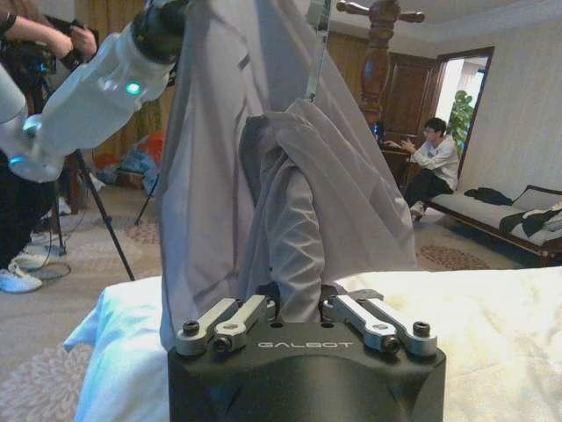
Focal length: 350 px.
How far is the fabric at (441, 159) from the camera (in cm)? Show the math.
Physical size ≈ 37.6 cm
Endpoints: (433, 172), (454, 143)
Apparent size = √((454 − 433)² + (172 − 143)²) = 36 px
Distance = focal length × physical size / apparent size = 350 × 37.6 / 36 = 365.6 cm
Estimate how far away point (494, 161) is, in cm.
402.8
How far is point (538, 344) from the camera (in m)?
0.740
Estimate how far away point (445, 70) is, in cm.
488.1
